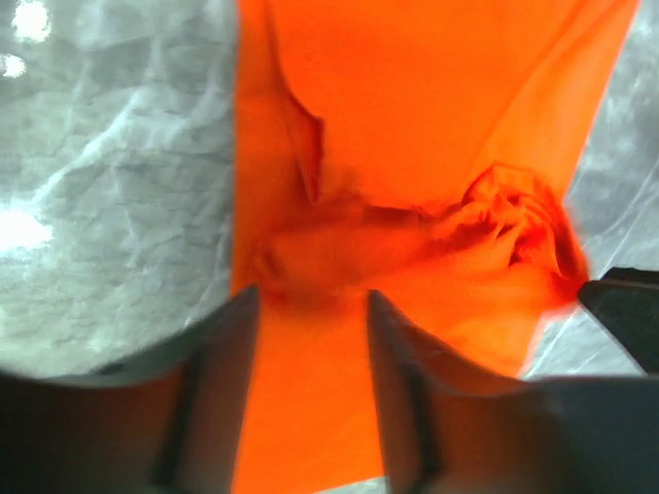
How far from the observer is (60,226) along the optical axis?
5.62 inches

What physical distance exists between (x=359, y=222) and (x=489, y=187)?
0.074m

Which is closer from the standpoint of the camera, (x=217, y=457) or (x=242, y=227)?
(x=217, y=457)

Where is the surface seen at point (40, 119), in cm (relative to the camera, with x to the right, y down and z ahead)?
(-9.3, -4.2, 12.8)

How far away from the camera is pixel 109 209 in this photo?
0.484 ft

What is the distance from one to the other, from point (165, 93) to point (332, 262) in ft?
0.309

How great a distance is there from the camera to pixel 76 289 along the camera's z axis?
0.154 m

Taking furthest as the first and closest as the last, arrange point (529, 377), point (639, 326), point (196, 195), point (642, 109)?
1. point (529, 377)
2. point (642, 109)
3. point (639, 326)
4. point (196, 195)

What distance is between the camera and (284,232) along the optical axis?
0.172m

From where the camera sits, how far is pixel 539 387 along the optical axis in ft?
0.111

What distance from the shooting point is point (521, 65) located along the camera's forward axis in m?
0.189

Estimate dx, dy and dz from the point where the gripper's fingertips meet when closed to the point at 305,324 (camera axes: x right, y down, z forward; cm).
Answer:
(-0.5, 1.8, 4.3)

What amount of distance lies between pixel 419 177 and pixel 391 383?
117 mm

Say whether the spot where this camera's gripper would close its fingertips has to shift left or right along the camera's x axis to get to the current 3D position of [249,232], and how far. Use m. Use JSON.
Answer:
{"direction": "left", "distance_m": 0.027}

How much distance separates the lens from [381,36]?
0.522 ft

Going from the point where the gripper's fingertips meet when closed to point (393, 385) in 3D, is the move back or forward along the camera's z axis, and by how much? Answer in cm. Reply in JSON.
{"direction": "back", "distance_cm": 6.4}

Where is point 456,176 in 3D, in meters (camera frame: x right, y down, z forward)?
(0.062, -0.035, 0.192)

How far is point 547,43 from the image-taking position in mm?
192

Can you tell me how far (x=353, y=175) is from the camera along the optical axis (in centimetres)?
16.9

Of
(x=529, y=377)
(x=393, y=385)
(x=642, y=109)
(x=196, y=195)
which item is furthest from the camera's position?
(x=529, y=377)

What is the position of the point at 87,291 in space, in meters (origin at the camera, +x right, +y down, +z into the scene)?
(-0.094, 0.016, 0.156)

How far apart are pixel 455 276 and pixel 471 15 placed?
0.118m

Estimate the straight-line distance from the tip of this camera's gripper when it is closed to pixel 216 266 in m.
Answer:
0.051

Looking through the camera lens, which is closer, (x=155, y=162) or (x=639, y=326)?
(x=155, y=162)

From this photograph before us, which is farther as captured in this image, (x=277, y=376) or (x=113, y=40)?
(x=277, y=376)

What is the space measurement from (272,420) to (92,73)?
0.566ft
